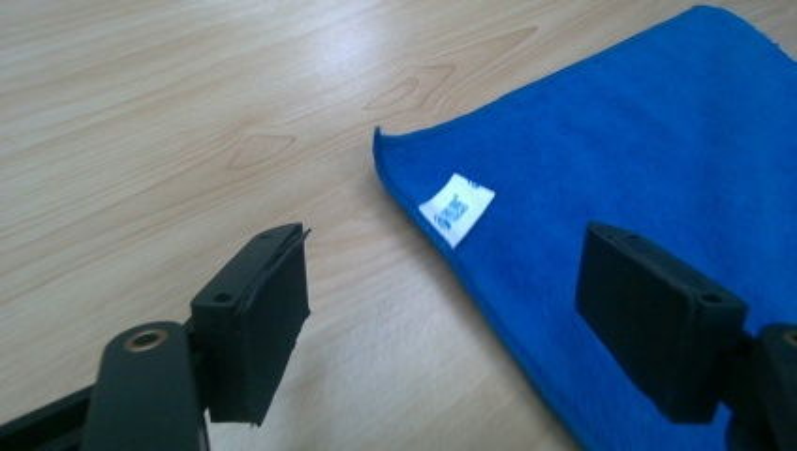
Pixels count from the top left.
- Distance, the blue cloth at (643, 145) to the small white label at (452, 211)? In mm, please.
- About 114 millimetres
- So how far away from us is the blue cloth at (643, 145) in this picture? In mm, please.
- About 205 millimetres
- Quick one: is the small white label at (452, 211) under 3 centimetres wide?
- Yes
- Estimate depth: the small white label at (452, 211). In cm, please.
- About 17.0 centimetres
